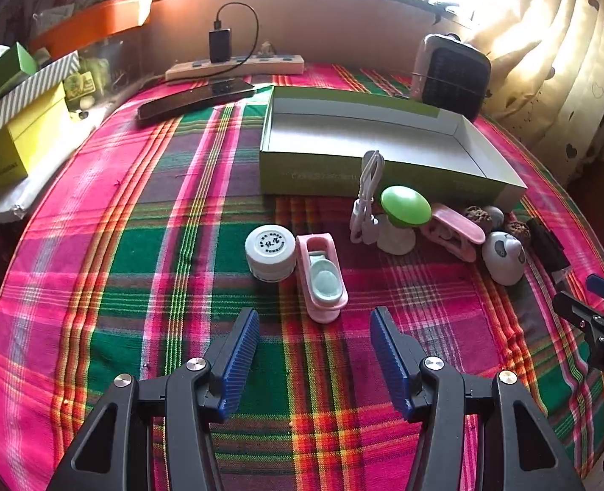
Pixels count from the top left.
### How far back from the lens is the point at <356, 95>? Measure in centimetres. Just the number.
25.1

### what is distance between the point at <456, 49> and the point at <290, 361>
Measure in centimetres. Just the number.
40.5

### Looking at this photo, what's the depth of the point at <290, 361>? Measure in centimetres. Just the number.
11.6

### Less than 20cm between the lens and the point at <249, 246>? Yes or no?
Yes.

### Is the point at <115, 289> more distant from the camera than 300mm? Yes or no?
No.

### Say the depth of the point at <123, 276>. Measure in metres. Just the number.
0.135

